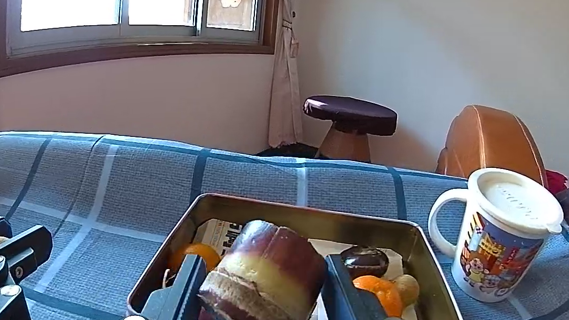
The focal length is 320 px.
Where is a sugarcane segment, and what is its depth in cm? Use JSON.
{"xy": [265, 290], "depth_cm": 9.0}
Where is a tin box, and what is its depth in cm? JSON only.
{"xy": [440, 274], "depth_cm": 20.0}
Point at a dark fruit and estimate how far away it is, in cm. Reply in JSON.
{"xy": [364, 258], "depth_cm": 24.3}
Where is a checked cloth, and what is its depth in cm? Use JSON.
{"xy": [99, 180], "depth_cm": 32.1}
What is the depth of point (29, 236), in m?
0.121
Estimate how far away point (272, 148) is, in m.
2.519
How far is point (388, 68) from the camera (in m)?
2.148
